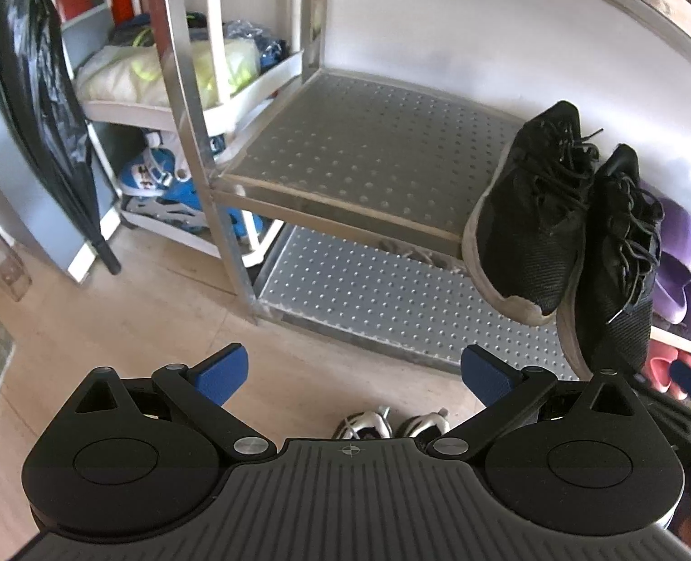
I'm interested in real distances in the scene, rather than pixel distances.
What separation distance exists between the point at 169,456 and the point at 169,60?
0.802ft

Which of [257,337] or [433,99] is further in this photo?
[257,337]

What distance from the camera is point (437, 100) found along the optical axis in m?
0.41

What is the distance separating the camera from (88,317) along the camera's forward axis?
52.7cm

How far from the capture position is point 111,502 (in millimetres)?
39

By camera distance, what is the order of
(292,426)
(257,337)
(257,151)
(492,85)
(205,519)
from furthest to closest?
(257,337), (292,426), (492,85), (257,151), (205,519)

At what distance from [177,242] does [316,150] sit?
0.44m

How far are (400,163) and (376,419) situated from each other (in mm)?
292

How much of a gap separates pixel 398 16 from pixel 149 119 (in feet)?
1.15

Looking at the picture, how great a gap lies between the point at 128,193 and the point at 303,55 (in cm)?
39.2

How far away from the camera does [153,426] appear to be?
0.06 m

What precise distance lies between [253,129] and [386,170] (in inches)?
6.16

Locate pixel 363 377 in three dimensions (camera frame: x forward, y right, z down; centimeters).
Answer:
(51.3, 2.8, 15.1)

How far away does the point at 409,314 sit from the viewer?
20.44 inches

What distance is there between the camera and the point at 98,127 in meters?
0.43

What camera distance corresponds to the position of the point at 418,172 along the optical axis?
0.32m

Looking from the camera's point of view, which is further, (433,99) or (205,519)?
(433,99)

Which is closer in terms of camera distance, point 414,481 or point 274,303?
point 414,481

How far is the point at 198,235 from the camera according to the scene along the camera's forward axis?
573mm

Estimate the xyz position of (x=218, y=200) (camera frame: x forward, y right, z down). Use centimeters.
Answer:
(29.8, -12.0, -7.5)

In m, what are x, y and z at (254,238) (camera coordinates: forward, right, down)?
(0.506, -0.140, -0.064)

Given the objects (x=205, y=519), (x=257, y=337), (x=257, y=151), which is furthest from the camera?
(x=257, y=337)

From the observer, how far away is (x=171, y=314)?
54.8 centimetres
